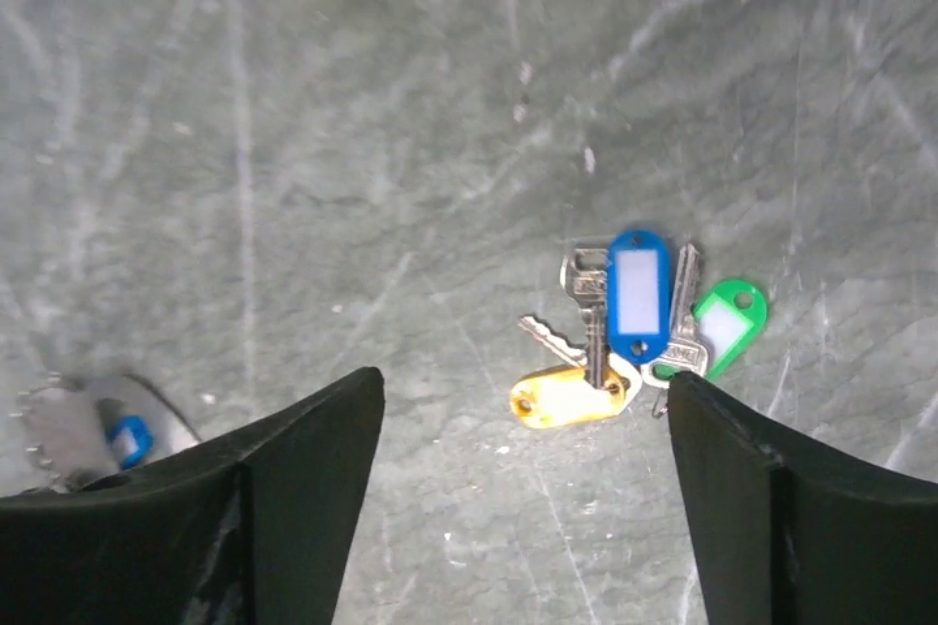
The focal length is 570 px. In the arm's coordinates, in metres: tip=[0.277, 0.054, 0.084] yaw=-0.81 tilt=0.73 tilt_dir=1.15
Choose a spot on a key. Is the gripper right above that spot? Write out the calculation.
Key: pixel (685, 357)
Spot straight below the gripper: (594, 322)
Gap right in the image: about 0.035 m
Gap up in the image: about -0.010 m
Image right, in the arm's axes = (cos(yaw), sin(yaw)) = (cos(-0.81), sin(-0.81)) = (0.689, -0.724)
Image up, in the arm's axes = (-sin(yaw), cos(yaw)) = (0.724, 0.689)
Move = gap right * image right + gap up * image up = 0.035 * (0.689, -0.724) + (-0.010) * (0.724, 0.689) = (0.017, -0.032) m
Target = tip + move = (0.277, 0.054) + (0.017, -0.032) = (0.294, 0.022) m
Length of the move = sqrt(0.017^2 + (-0.032)^2) = 0.036 m
Lined up (within 0.02 m)? 0.036 >= 0.02, so no
